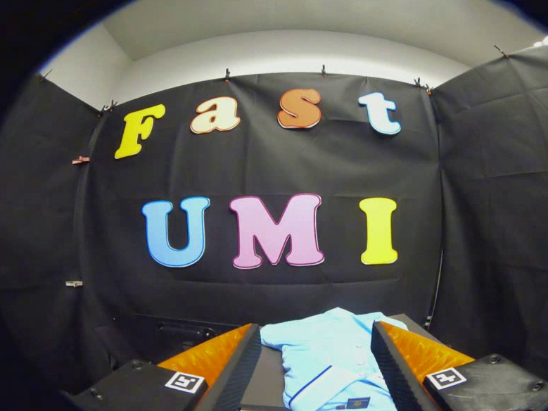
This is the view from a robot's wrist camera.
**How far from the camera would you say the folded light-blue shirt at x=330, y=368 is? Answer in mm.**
258

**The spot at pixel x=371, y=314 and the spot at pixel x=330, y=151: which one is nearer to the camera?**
spot at pixel x=371, y=314

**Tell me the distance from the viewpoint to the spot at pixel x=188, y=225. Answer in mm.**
925

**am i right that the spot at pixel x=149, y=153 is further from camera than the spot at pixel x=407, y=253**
Yes

